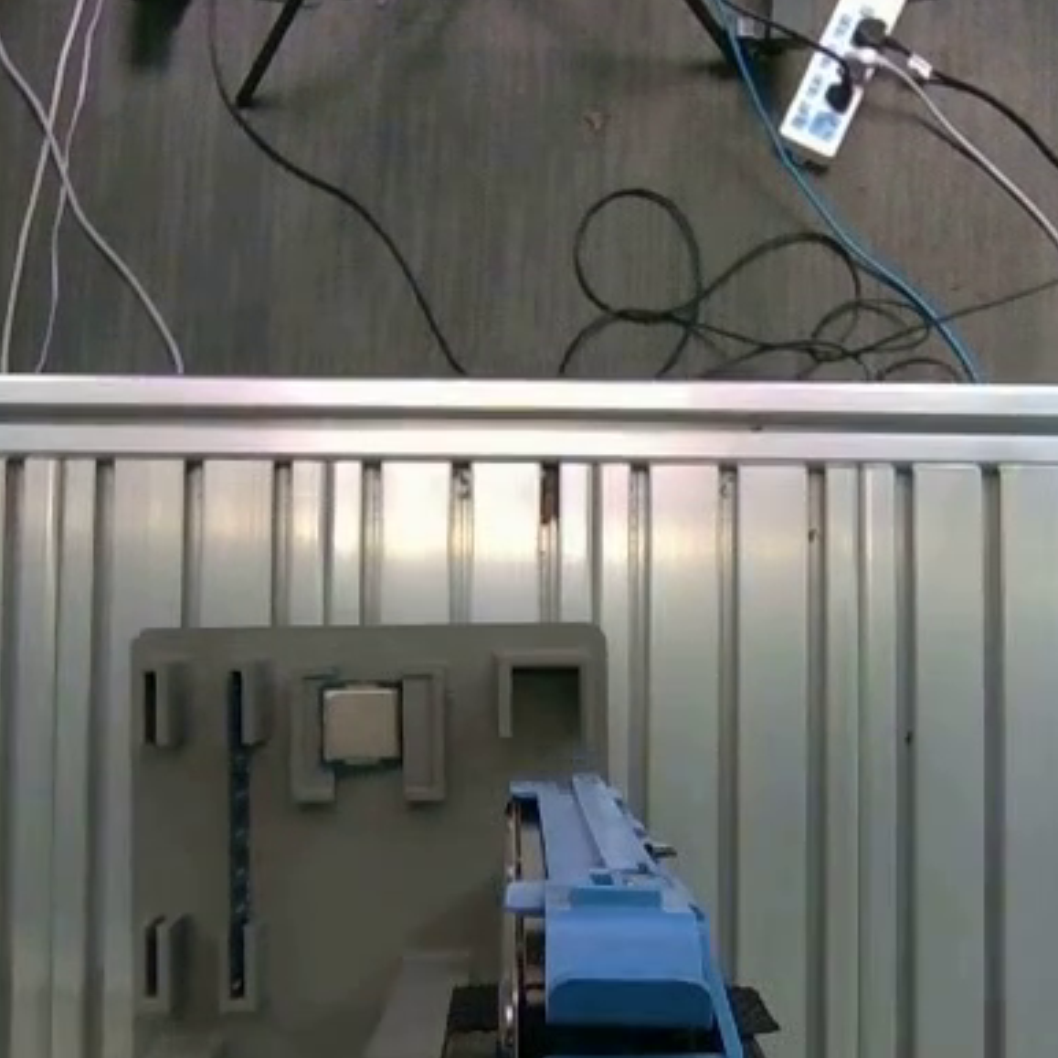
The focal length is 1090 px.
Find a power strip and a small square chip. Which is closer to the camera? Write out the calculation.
Power strip: at (842, 89), depth ≈ 133.9 cm
Small square chip: at (363, 722), depth ≈ 46.4 cm
Compare the depths: 46.4 < 133.9
Answer: small square chip
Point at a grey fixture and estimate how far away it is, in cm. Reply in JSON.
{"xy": [368, 905], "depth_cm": 47.0}
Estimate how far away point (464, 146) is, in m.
1.350
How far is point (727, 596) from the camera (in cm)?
49.1
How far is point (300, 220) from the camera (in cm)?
134.6
